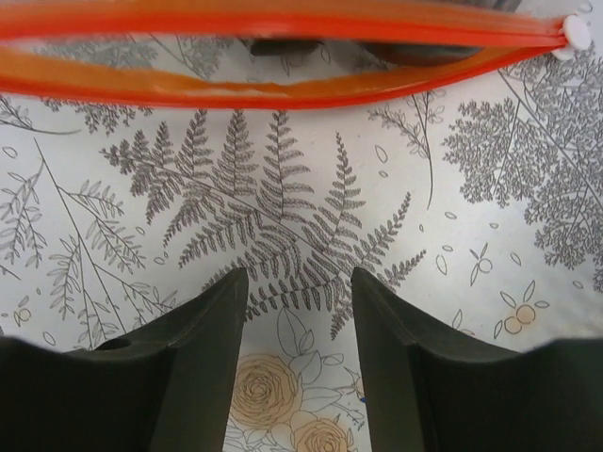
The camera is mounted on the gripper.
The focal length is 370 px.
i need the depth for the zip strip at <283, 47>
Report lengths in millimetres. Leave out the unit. 164
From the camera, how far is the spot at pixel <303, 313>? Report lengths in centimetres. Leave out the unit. 17.8
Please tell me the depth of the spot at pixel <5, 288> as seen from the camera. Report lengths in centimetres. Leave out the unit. 17.9
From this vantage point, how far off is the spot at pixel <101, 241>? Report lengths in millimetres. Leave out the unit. 176
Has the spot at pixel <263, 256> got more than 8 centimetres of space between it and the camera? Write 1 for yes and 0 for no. 1
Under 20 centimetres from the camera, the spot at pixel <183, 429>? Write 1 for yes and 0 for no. 1
